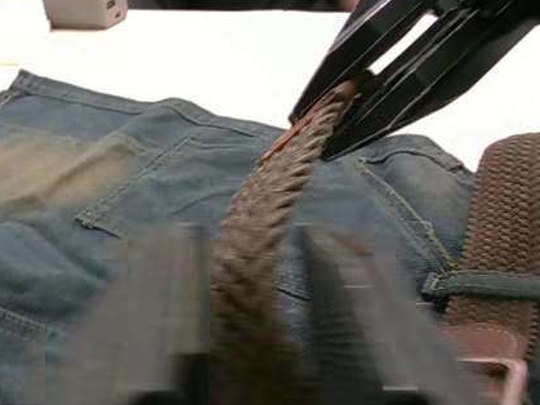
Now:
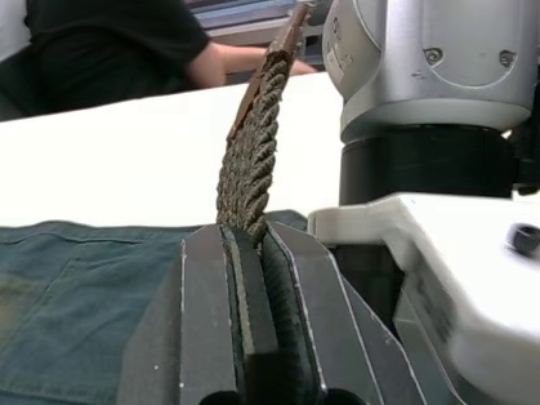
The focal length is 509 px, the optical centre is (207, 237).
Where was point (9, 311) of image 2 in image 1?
[123, 168]
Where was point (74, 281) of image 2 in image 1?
[187, 156]
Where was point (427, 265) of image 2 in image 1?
moved
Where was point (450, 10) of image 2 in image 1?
out of view
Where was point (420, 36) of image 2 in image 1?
out of view
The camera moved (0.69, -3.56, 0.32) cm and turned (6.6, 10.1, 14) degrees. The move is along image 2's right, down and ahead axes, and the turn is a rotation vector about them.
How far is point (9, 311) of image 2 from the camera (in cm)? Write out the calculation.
Same point in image 1: (123, 168)
Lens distortion: small
Corrected for the turn = (123, 168) rotated by (-6.6, -10.1, -14) degrees = (21, 259)
Disparity in y = 259 - 311 = -52 px
Pixels from centre = 259 - 237 = 22 px
Depth = (focal length × move down - pixels from centre × move ahead) / disparity = (509 × (-3.56) - 22 × 0.32) / (-52) = (-1812.04 - 7.04) / (-52) = -1819.08 / (-52) = 35.0 cm
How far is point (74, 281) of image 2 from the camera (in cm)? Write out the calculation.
Same point in image 1: (187, 156)
Lens distortion: small
Corrected for the turn = (187, 156) rotated by (-6.6, -10.1, -14) degrees = (85, 232)
Disparity in y = 232 - 281 = -49 px
Pixels from centre = 232 - 237 = -5 px
Depth = (focal length × move down - pixels from centre × move ahead) / disparity = (509 × (-3.56) - (-5) × 0.32) / (-49) = (-1812.04 - (-1.6)) / (-49) = -1810.44 / (-49) = 36.9 cm
